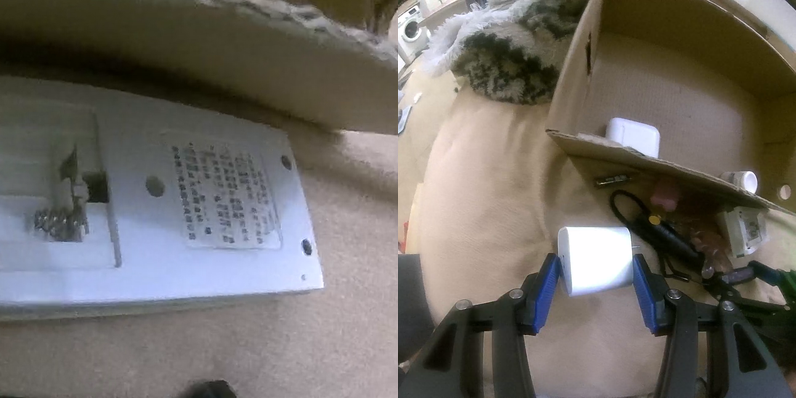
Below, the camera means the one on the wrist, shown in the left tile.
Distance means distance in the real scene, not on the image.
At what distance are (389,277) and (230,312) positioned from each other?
1.97 inches

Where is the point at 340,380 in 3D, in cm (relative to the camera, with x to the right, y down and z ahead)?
(4.0, 4.4, 10.7)

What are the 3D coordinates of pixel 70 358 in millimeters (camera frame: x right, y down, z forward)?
(-27, 35, 89)

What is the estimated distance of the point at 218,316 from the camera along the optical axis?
0.101m

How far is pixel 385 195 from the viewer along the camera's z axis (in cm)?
12.3

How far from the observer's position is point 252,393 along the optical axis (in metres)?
0.100

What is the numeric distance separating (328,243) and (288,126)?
32 millimetres

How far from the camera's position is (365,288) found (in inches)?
4.51

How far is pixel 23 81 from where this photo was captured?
8.2 cm

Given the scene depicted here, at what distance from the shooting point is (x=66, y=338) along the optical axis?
0.090 m

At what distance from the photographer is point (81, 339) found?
3.58 inches

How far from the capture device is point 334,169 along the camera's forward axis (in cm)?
12.0

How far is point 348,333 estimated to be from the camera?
110 mm

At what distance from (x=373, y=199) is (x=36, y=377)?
100 millimetres

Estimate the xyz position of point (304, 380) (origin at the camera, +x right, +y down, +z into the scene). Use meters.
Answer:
(0.029, 0.043, 0.104)

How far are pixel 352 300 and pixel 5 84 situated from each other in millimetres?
98
